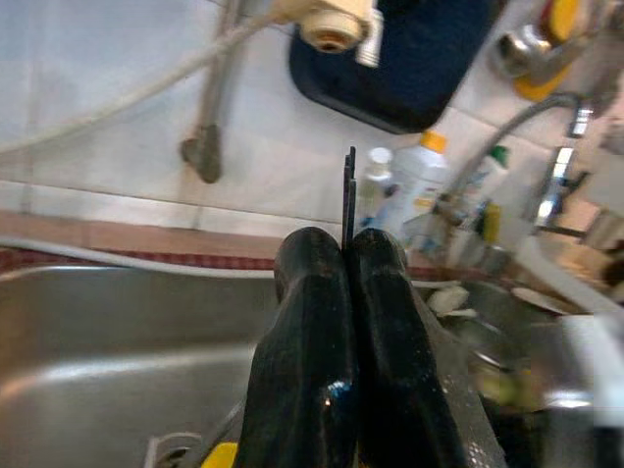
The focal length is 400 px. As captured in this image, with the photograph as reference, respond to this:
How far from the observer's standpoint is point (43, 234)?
1.333ft

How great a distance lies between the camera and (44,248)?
1.261ft

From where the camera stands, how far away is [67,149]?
412 millimetres

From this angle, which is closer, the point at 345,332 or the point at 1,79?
the point at 345,332

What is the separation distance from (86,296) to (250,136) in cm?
26.3

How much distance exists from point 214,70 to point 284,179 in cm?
18.2

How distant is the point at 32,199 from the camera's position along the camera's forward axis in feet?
1.378

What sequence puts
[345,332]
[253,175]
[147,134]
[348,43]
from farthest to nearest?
[253,175]
[147,134]
[348,43]
[345,332]

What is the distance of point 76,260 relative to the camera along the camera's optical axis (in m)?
0.399

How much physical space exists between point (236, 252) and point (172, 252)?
87mm

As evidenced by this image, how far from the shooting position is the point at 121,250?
1.422ft

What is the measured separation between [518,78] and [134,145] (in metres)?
0.605

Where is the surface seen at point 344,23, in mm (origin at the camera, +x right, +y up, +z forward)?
(24, 152, 283)

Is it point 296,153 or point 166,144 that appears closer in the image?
point 166,144

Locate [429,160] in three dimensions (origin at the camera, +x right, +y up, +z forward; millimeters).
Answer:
(174, 109, 584)

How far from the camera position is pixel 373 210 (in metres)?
0.537

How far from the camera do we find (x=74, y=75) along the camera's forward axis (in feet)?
1.257
